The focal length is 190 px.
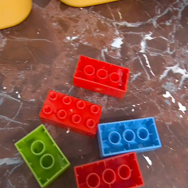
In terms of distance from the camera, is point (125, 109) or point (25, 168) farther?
point (125, 109)

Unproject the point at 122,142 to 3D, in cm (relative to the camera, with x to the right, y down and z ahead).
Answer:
(3.2, 5.0, 20.5)

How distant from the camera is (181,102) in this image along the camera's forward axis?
250mm

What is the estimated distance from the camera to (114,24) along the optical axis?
29.3cm

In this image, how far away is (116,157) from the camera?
18.9cm

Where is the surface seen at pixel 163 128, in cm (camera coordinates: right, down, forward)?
(8.8, 4.1, 23.2)

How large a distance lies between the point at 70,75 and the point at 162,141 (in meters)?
0.14

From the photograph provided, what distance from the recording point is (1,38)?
260 millimetres

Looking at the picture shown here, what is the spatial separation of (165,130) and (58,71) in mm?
154

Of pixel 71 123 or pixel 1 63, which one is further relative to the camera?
pixel 1 63

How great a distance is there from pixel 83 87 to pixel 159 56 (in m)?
0.12

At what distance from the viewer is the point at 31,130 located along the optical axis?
21.4 centimetres

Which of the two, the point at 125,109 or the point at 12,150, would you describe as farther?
the point at 125,109

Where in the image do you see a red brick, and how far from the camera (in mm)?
(109, 177), 186 mm

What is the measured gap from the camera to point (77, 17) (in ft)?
0.95

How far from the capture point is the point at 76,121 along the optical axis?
0.20m

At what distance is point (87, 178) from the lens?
179 mm

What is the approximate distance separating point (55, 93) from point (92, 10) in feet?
0.51
